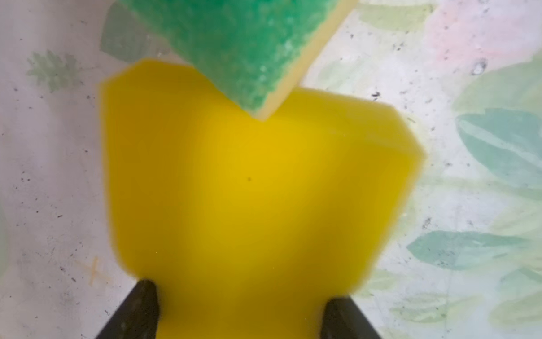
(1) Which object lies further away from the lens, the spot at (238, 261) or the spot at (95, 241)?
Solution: spot at (95, 241)
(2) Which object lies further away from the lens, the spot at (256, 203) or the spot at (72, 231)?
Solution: spot at (72, 231)
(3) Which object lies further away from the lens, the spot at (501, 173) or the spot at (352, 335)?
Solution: spot at (501, 173)
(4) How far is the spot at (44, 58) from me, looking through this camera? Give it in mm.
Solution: 144
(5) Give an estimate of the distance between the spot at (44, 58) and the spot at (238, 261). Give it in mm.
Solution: 150
